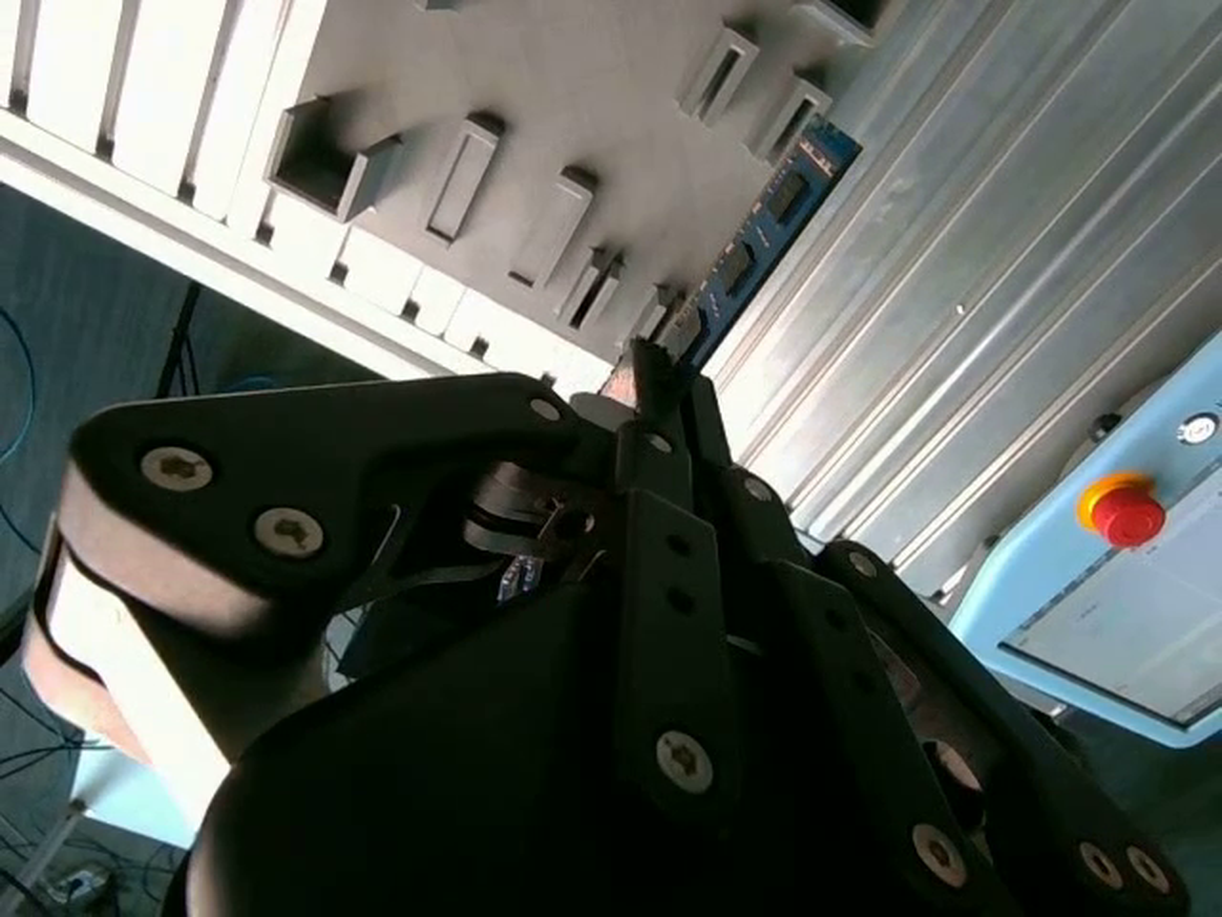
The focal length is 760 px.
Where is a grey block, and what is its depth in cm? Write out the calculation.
Pixel: (732, 56)
Endpoints: (698, 63), (737, 87)
Span in the image = sqrt((737 - 698)^2 + (87 - 63)^2) = 46 px
Physical span: about 1.8 cm
Distance = focal length * physical span / span in the image = 760 * 1.8 / 46 = 29.7 cm
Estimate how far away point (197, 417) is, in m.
0.08
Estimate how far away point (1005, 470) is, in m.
0.42
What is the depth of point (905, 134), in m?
0.33
